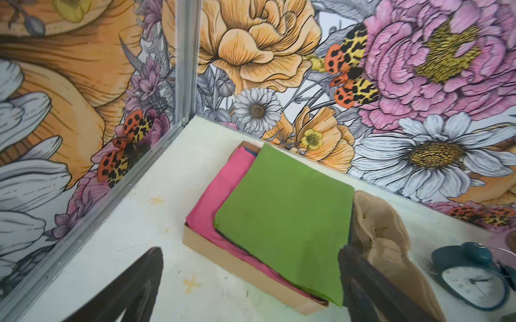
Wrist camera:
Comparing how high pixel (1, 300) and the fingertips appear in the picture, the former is lower.
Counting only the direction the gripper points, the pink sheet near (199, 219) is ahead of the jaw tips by 13.1 centimeters.
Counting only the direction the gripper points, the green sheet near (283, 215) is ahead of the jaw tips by 16.1 centimeters.
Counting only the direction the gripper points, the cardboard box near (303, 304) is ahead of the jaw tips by 6.6 centimeters.
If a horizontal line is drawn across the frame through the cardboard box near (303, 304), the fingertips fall above it.
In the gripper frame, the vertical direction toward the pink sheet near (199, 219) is down.
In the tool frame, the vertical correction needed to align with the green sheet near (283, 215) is 12.7 centimeters down.
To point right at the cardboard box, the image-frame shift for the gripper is down.
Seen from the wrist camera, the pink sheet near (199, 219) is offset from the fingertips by 7.1 centimeters left.
